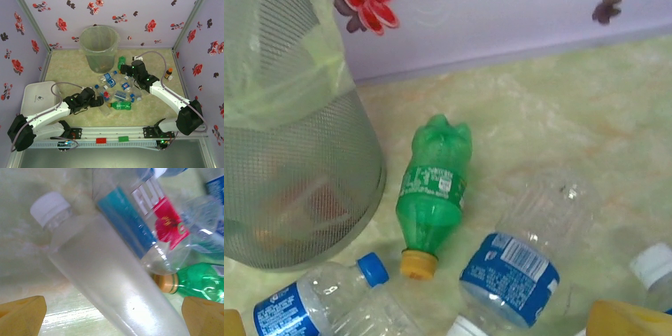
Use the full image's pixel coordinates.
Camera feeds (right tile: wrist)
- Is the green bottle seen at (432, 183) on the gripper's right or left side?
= right
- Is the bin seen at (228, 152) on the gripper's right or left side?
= left
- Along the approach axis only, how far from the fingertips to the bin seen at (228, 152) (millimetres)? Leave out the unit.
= 134
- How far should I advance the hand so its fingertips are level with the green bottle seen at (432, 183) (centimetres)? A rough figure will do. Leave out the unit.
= 21
